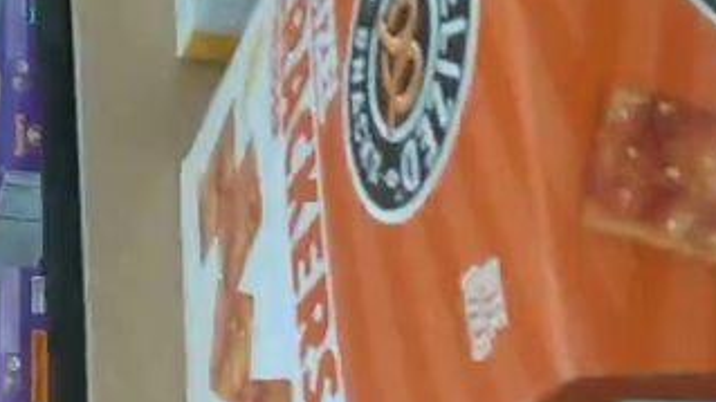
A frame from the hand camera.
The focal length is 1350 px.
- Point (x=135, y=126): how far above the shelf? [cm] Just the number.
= 0.0
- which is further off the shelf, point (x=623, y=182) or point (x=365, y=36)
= point (x=623, y=182)
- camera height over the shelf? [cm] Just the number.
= 35.1
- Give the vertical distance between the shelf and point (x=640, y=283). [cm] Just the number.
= 21.2
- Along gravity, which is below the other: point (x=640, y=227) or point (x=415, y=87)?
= point (x=415, y=87)
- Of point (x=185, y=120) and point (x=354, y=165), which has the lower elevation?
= point (x=185, y=120)
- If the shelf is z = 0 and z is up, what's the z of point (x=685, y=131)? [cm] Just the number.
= 21.2
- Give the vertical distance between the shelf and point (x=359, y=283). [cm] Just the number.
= 14.4
